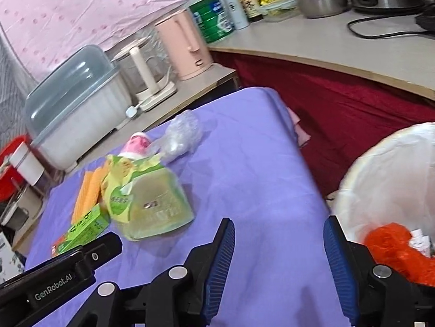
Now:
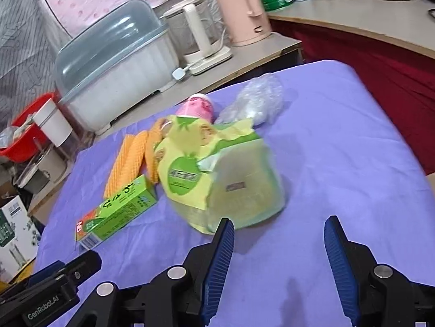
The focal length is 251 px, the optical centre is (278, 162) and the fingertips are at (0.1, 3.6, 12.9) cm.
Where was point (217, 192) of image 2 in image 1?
[135, 209]
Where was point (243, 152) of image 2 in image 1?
[152, 178]
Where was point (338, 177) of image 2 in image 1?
[240, 191]
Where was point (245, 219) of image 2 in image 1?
[159, 229]
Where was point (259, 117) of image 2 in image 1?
[181, 148]
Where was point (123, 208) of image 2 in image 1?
[84, 231]
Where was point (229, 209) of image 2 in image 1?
[146, 222]
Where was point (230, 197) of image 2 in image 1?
[146, 213]
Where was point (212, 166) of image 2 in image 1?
[129, 191]
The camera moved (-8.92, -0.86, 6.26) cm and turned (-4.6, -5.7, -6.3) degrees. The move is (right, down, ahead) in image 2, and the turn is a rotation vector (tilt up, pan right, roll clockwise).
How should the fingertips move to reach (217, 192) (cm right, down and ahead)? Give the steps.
In image 1: (135, 209)
Lens distortion: too large to triangulate
Depth by eye ≈ 20.3 cm
Right of the camera ≈ -5.1 cm
Down from the camera ≈ 2.4 cm
From the fingertips = (right, down, depth) - fingertips = (-5.1, 2.4, 20.3) - (0.1, 3.6, 12.9) = (-5.2, -1.2, 7.4) cm
Would closing now pinch that exact spot? no
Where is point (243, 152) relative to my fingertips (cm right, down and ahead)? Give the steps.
In image 1: (152, 178)
Lens distortion: too large to triangulate
Depth by eye ≈ 21.3 cm
Right of the camera = (x - centre x) · depth / focal length = (243 - 278) · 21.3 / 251 = -3.0 cm
Down from the camera = (y - centre y) · depth / focal length = (152 - 162) · 21.3 / 251 = -0.8 cm
From the fingertips = (right, down, depth) - fingertips = (-3.0, -0.8, 21.3) - (0.1, 3.6, 12.9) = (-3.1, -4.4, 8.4) cm
Would closing now pinch that exact spot? no
